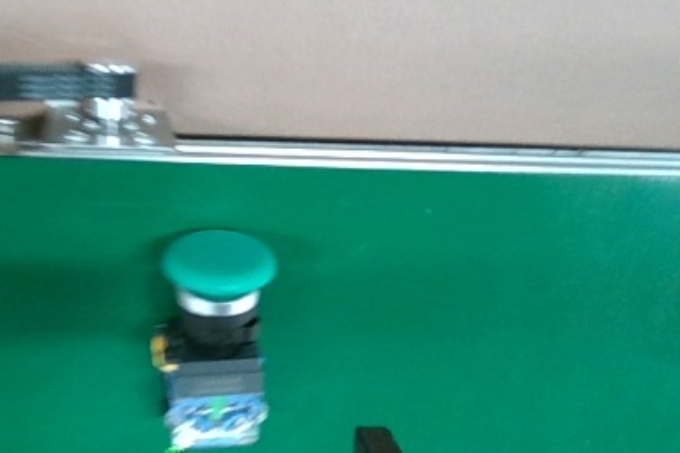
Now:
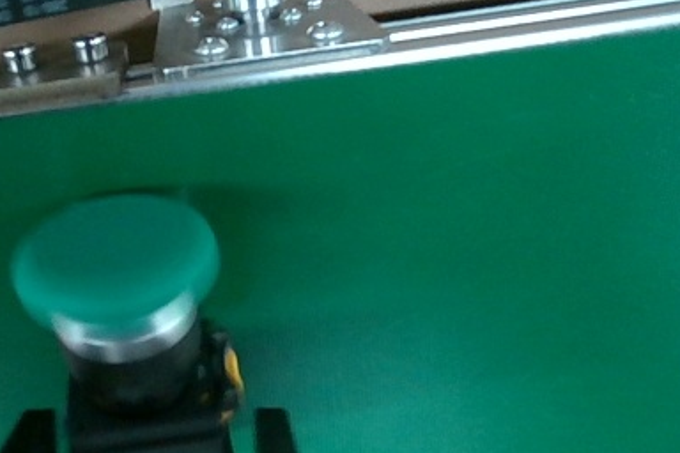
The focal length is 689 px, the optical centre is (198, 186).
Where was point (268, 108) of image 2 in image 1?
[101, 176]
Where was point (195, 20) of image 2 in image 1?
[73, 117]
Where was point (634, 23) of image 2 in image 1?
[310, 163]
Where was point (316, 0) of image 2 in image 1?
[149, 118]
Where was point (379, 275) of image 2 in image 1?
[158, 290]
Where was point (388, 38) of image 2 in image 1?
[175, 148]
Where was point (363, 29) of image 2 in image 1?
[165, 141]
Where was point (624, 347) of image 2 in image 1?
[307, 363]
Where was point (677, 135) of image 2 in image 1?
[334, 230]
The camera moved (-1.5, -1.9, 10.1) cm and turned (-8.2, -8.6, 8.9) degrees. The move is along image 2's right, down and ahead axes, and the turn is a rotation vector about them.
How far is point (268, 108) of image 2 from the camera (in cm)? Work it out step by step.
Match in image 1: (101, 176)
Lens distortion: small
Without the rotation = (101, 176) rotated by (8.2, 8.6, -8.9) degrees = (196, 85)
Disparity in x = 196 - 268 = -72 px
Pixels from centre = 196 - 198 = -2 px
Depth = (focal length * move right - pixels from centre * move ahead) / disparity = (689 * (-1.5) - (-2) * 10.1) / (-72) = (-1033.5 - (-20.2)) / (-72) = -1013.3 / (-72) = 14.1 cm
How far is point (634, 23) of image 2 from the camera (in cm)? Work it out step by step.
Match in image 1: (310, 163)
Lens distortion: small
Without the rotation = (310, 163) rotated by (8.2, 8.6, -8.9) degrees = (409, 34)
Disparity in x = 409 - 634 = -225 px
Pixels from centre = 409 - 198 = 211 px
Depth = (focal length * move right - pixels from centre * move ahead) / disparity = (689 * (-1.5) - 211 * 10.1) / (-225) = (-1033.5 - 2131.1) / (-225) = -3164.6 / (-225) = 14.1 cm
